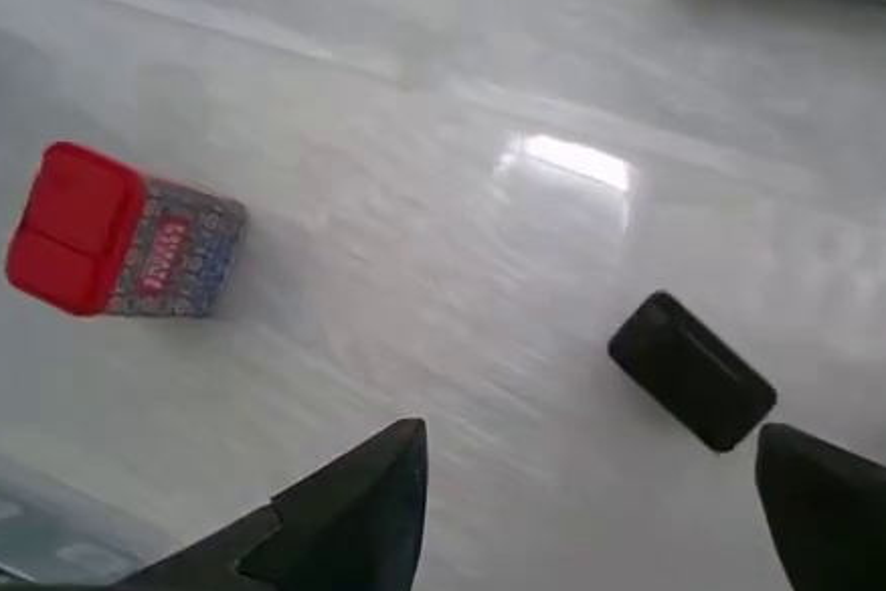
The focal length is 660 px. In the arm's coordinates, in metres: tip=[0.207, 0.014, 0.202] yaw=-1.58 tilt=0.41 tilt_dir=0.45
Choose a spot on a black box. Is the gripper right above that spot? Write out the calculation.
Black box: at (690, 371)
Where the gripper would land: (634, 389)
Offset right in the image: about 0.019 m
Offset up in the image: about 0.006 m
Image right, in the arm's axes = (cos(yaw), sin(yaw)) = (cos(-1.58), sin(-1.58)) = (-0.009, -1.000)
Image up, in the arm's axes = (-sin(yaw), cos(yaw)) = (1.000, -0.009)
Move = offset right * image right + offset up * image up = 0.019 * (-0.009, -1.000) + 0.006 * (1.000, -0.009) = (0.006, -0.019) m
New position = tip + move = (0.207, 0.014) + (0.006, -0.019) = (0.213, -0.005) m
Distance to move = sqrt(0.006^2 + (-0.019)^2) = 0.01992 m
Lined up (within 0.02 m)? 0.01992 < 0.02, so yes
